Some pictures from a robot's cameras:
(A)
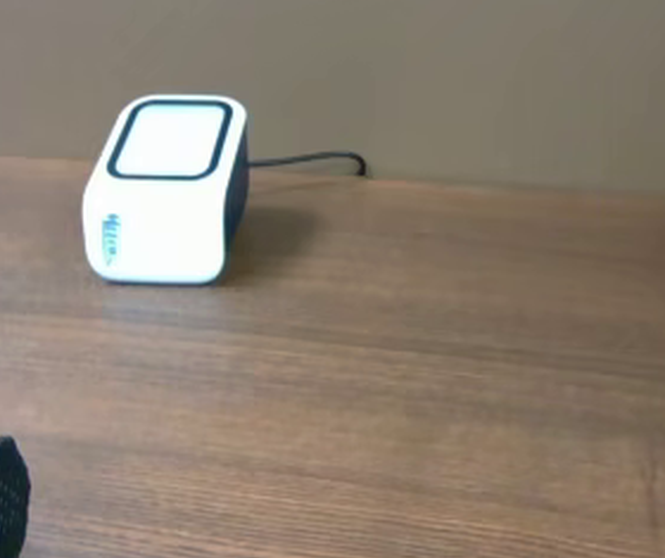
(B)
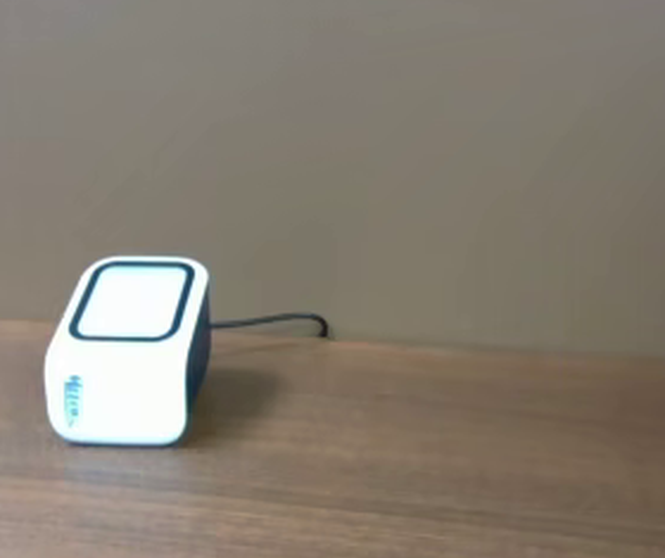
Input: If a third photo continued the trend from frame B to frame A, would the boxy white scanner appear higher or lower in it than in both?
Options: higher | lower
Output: higher
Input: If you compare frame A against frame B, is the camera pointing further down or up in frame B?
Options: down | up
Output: up
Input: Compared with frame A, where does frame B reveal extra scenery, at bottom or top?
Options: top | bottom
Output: top
